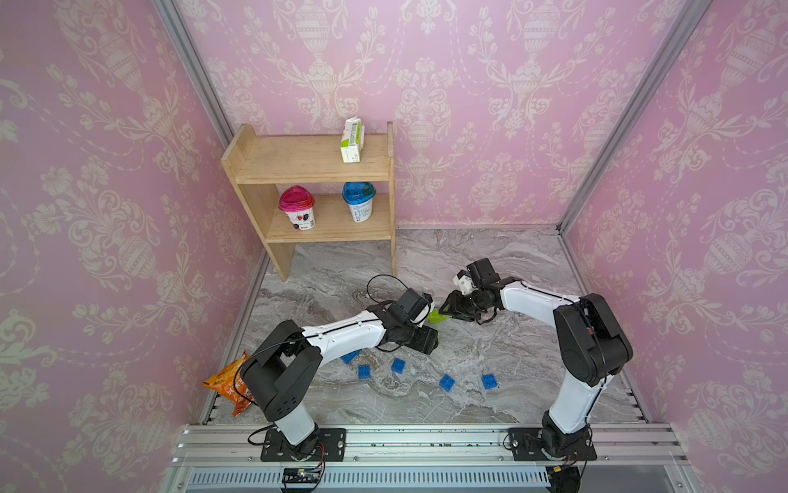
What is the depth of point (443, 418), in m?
0.794
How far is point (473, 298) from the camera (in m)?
0.825
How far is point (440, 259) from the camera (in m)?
1.130
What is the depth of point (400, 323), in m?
0.659
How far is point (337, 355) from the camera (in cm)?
54.4
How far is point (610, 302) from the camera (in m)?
1.001
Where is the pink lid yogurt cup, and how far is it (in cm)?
(297, 201), 84.7 cm
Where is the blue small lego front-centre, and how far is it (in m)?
(447, 382), 0.834 m
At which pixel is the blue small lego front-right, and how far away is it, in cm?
(490, 382), 83.5 cm
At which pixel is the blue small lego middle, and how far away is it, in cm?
(398, 365), 86.3 cm
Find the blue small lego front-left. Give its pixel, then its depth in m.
(363, 371), 0.855 m
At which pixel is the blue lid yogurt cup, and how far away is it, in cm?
(360, 195), 87.8 cm
